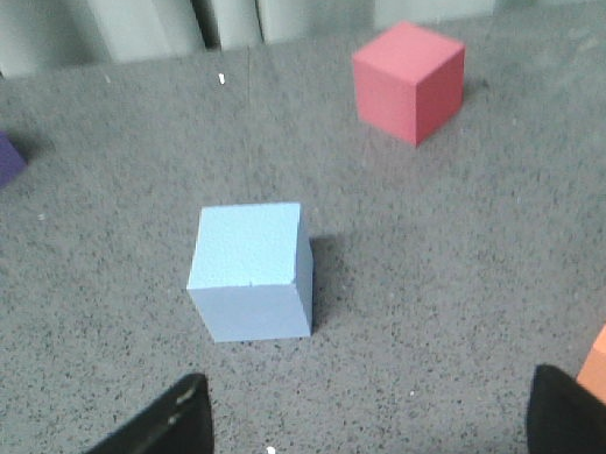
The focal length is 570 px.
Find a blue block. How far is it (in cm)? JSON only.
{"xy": [249, 286], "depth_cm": 30.8}
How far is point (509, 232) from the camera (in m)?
0.39
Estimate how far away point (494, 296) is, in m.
0.36
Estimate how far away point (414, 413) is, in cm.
32.0
